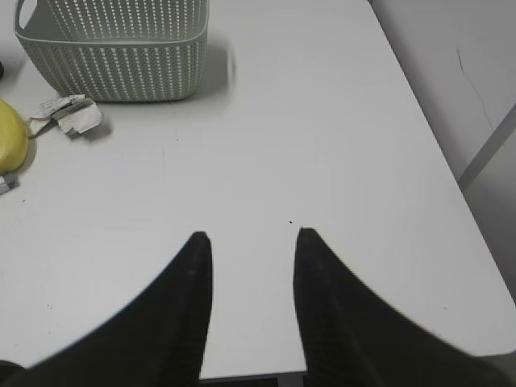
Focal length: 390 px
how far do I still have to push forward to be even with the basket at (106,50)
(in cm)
34 centimetres
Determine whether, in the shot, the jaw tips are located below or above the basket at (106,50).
below
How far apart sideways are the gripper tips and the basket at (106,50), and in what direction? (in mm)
150 millimetres left
